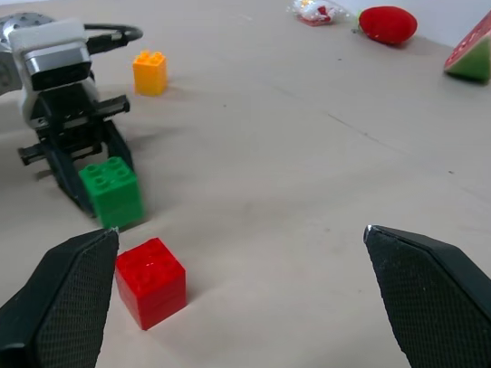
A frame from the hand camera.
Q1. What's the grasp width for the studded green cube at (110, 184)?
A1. 3.2 cm

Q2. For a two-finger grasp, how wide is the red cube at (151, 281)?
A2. 4.1 cm

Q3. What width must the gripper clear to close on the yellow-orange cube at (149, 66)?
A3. 3.5 cm

